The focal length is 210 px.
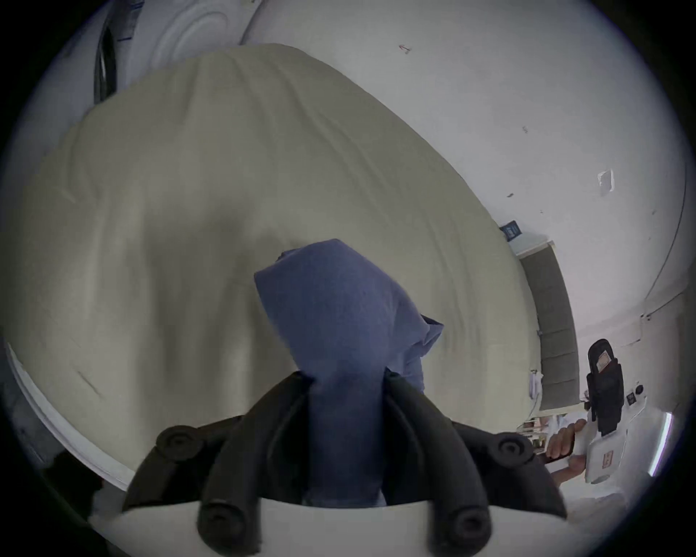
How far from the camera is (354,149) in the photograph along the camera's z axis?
333 mm

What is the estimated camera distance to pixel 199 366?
117mm

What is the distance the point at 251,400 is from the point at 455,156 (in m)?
1.167

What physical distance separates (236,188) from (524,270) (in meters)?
1.745

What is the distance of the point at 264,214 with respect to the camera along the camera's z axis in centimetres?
19.4

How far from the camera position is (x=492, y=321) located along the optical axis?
47.2 cm

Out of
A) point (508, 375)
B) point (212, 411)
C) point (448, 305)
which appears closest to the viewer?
point (212, 411)

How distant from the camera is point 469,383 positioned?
12.80 inches

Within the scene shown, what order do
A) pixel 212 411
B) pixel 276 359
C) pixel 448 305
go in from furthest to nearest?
1. pixel 448 305
2. pixel 276 359
3. pixel 212 411

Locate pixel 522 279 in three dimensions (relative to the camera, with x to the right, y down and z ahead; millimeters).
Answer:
(1134, -3, 1028)

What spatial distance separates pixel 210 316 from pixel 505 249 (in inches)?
50.04

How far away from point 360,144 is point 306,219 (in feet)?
0.833

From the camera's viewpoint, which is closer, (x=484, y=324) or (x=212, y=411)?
(x=212, y=411)

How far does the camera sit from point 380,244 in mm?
281

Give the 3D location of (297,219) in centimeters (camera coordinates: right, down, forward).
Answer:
(-5.7, -6.6, 21.5)

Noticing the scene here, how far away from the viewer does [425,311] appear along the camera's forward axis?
0.969 ft

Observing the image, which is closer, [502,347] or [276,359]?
[276,359]

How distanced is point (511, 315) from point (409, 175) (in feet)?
2.166

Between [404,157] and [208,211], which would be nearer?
[208,211]

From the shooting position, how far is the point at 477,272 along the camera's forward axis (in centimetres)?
48.9

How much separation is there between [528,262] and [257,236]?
5.725 feet

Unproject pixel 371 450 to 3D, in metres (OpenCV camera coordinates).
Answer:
(0.010, 0.073, 0.067)

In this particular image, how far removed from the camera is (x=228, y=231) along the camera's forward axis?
0.166 meters
